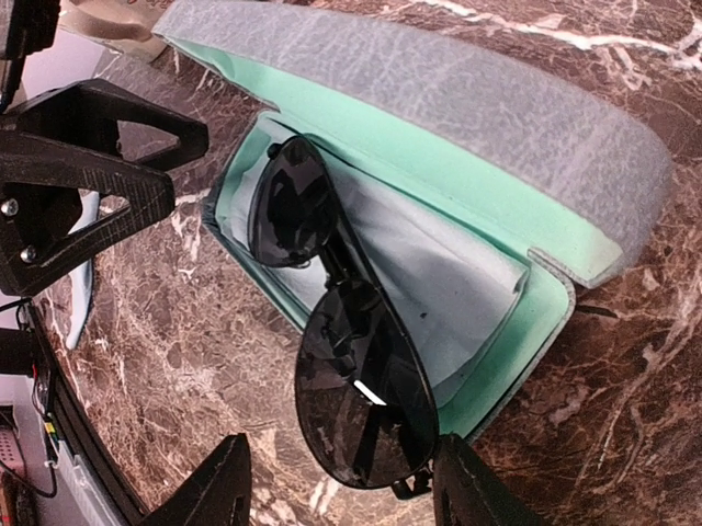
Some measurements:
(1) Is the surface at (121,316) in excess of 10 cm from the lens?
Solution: Yes
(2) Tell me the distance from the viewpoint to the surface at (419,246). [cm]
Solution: ~12.9 cm
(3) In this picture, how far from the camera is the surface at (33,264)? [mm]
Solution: ~114 mm
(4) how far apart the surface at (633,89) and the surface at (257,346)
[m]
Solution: ~0.190 m
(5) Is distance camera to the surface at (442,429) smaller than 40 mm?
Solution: No
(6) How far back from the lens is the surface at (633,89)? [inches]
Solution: ~3.8 in
